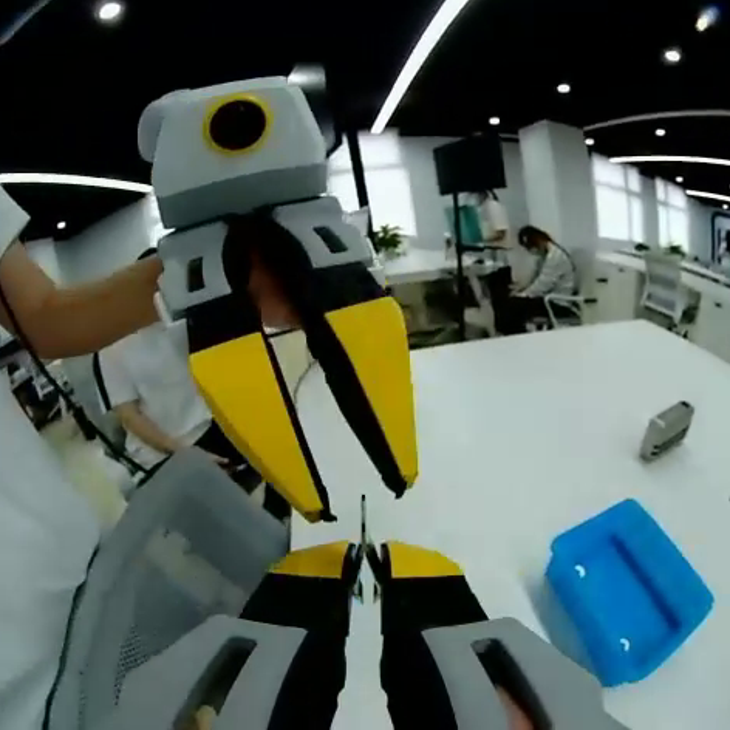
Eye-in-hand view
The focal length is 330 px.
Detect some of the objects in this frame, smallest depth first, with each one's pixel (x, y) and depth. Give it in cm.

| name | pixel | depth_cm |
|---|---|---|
| black monitor | [475, 163] | 146.4 |
| office chair | [563, 310] | 193.0 |
| office chair | [480, 316] | 232.0 |
| white cabinet | [617, 288] | 237.5 |
| green potted plant | [387, 238] | 300.1 |

